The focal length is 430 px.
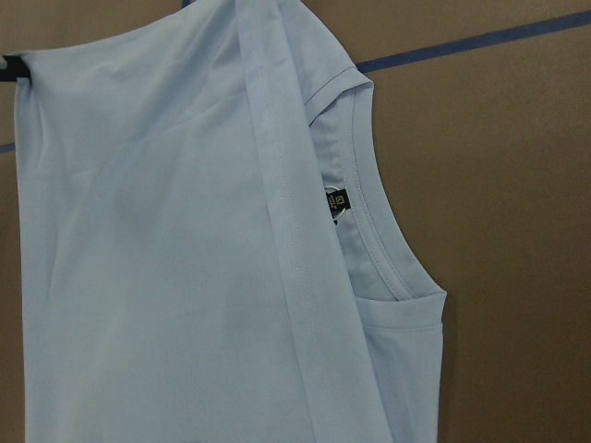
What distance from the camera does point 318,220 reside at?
292 mm

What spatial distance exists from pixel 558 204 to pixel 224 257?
222mm

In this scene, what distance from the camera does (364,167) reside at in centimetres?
29.8

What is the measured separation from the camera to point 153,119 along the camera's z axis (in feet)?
1.284

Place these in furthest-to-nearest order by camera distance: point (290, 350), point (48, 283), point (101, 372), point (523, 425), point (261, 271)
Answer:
point (48, 283) → point (101, 372) → point (261, 271) → point (290, 350) → point (523, 425)

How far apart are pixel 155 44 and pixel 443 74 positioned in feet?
0.892

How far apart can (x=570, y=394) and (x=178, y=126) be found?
33.9 centimetres

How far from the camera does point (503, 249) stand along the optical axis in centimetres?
25.1

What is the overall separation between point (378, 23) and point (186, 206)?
208 mm

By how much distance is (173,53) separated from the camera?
399mm

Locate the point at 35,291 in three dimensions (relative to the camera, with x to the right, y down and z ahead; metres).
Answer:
(-0.239, 0.065, 0.390)

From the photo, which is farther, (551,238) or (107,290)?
(107,290)

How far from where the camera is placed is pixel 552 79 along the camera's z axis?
266 millimetres

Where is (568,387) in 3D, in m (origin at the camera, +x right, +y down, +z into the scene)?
(0.141, 0.087, 0.221)

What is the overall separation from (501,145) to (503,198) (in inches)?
1.39

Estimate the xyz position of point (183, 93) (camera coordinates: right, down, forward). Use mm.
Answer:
(-102, -114, 385)

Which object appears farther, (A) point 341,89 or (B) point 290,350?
(A) point 341,89

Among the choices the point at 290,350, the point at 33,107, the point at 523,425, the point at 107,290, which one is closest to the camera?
the point at 523,425

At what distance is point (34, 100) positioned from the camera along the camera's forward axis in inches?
18.16

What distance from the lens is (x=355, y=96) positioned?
315 mm

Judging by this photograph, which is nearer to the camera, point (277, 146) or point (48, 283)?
point (277, 146)

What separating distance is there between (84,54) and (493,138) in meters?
0.410

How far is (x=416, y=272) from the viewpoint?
26.5 centimetres
